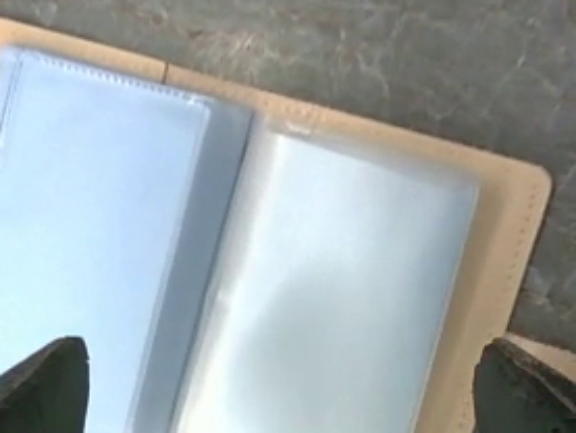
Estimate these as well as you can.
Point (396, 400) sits 0.197 metres from the camera.
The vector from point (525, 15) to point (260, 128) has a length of 0.070 metres.
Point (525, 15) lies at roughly 0.201 metres from the camera.
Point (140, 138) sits 0.208 metres from the camera.
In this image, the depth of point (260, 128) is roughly 0.206 metres.
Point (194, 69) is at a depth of 0.215 metres.
